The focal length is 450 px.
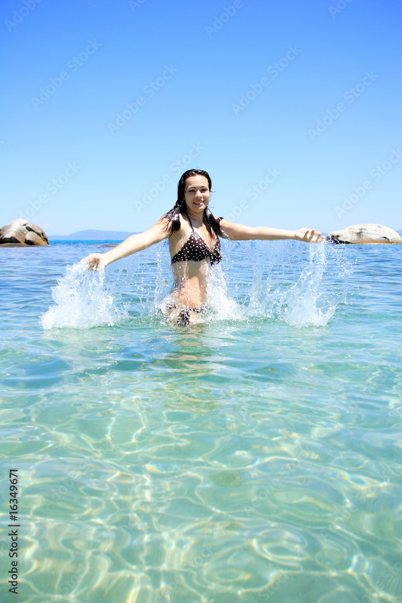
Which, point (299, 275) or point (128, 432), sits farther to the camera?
point (299, 275)

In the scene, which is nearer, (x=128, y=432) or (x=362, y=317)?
(x=128, y=432)

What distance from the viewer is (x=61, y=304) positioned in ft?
19.3

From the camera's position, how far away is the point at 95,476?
2320mm

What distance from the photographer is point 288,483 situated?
7.38ft

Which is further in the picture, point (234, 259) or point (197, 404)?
point (234, 259)

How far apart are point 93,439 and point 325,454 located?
52.9 inches

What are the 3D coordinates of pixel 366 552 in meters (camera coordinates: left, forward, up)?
(-0.69, 1.88, -1.04)

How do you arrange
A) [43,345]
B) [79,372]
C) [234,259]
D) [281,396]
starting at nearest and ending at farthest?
[281,396], [79,372], [43,345], [234,259]

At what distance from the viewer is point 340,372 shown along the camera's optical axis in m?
3.78

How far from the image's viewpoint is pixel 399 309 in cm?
652

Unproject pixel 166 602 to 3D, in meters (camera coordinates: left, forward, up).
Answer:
(0.13, 1.68, -1.12)

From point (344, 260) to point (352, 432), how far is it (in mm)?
14871

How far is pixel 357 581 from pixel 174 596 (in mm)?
712

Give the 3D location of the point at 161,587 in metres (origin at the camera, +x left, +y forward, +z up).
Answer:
(0.15, 1.74, -1.10)

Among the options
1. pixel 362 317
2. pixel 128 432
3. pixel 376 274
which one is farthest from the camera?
pixel 376 274

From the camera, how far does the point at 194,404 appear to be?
3117 mm

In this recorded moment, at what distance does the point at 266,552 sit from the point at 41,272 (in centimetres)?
1211

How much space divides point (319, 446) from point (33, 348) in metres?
3.15

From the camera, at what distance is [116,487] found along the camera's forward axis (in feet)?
7.33

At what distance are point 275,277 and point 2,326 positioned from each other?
676 cm

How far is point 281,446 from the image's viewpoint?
8.43ft

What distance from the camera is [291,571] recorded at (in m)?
1.79
